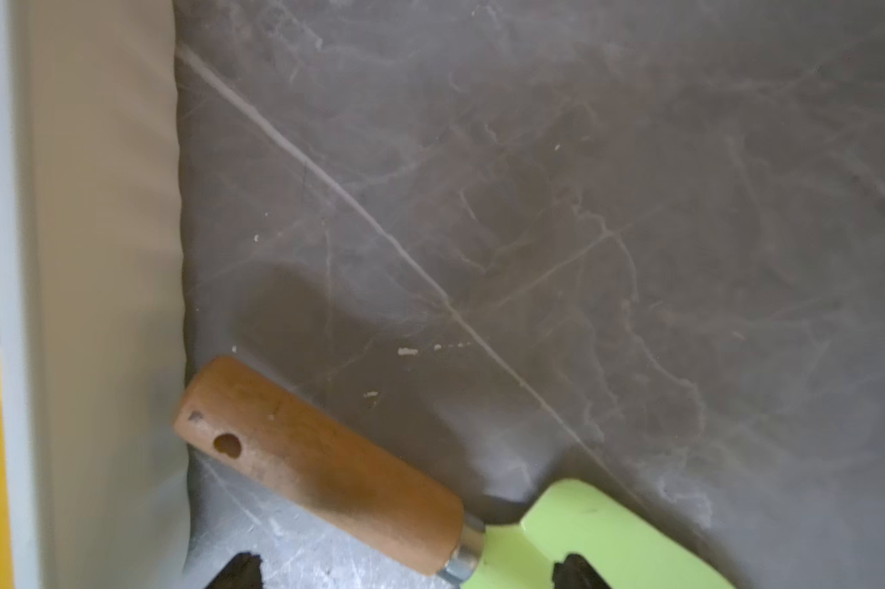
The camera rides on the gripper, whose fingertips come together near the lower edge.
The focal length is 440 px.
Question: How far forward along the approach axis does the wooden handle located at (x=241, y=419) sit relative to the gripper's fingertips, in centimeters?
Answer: About 2.4 cm.

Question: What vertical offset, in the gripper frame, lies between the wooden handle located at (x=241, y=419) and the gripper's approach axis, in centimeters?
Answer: 2.1 cm up.

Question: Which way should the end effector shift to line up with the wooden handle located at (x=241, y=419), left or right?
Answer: Left.

